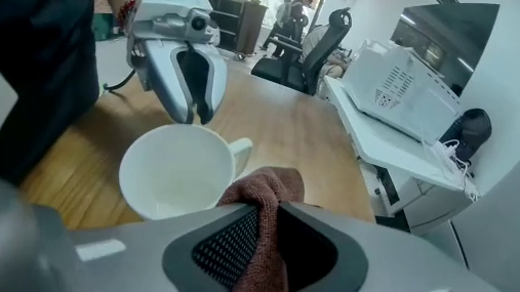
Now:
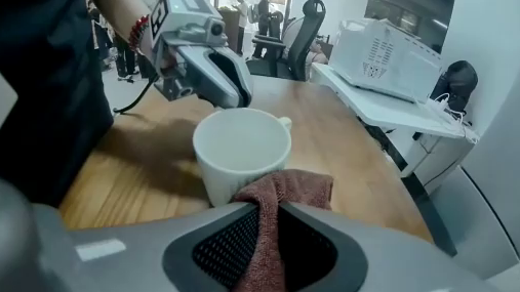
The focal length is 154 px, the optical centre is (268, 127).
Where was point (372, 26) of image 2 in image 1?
[396, 52]
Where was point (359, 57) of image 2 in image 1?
[373, 83]
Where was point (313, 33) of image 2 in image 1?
[333, 45]
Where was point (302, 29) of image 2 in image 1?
[323, 38]
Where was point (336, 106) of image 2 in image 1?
[335, 130]
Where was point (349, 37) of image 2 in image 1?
[368, 58]
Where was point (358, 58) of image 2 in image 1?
[372, 83]
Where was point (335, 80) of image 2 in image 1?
[343, 100]
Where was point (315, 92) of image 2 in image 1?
[316, 110]
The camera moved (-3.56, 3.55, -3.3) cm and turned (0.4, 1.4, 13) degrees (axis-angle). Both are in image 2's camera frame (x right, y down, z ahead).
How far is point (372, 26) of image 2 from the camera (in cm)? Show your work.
Same point in image 1: (396, 52)
Lens distortion: too large to triangulate
Depth: about 40.1 cm
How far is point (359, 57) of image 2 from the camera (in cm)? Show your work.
Same point in image 1: (373, 83)
Lens distortion: too large to triangulate
Depth: about 47.7 cm
